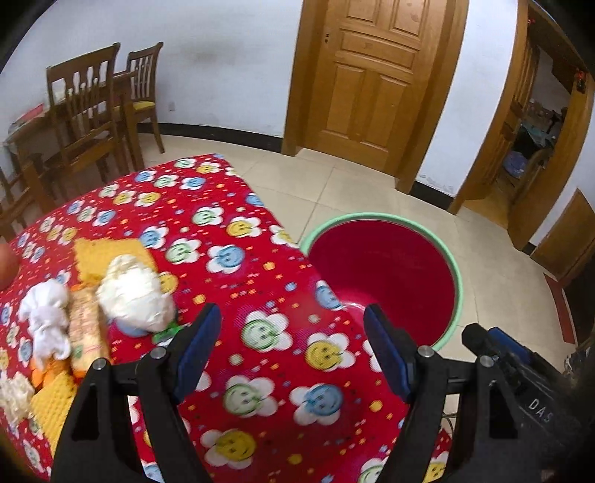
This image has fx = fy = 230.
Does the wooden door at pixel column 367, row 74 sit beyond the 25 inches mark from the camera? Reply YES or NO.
YES
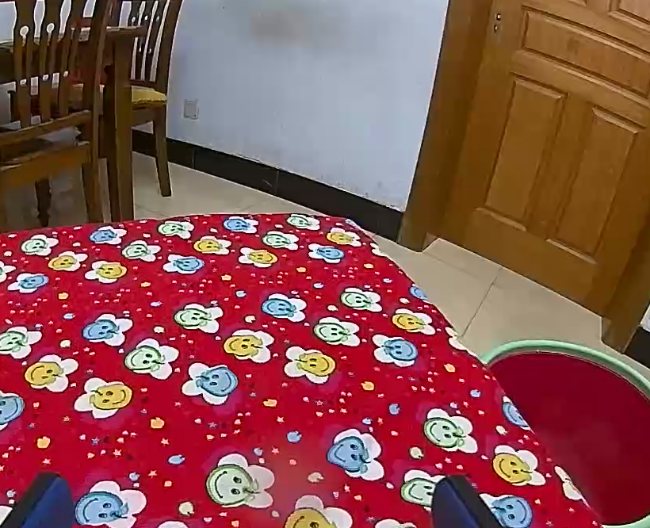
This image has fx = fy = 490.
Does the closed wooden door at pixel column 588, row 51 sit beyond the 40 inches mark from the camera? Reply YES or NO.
YES
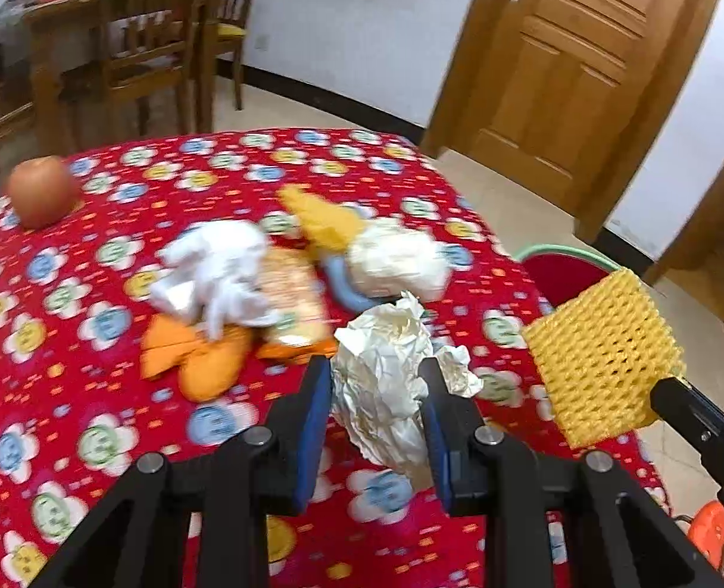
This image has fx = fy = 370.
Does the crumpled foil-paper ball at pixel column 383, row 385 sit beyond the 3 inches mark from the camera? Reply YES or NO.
YES
